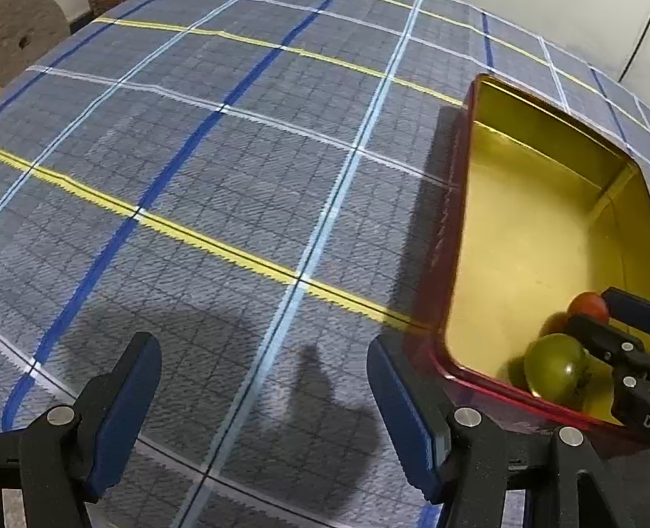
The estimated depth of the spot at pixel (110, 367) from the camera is 0.159 m.
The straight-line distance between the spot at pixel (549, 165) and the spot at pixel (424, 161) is 0.130 m.
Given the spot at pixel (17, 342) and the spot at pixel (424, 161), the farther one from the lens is the spot at pixel (424, 161).
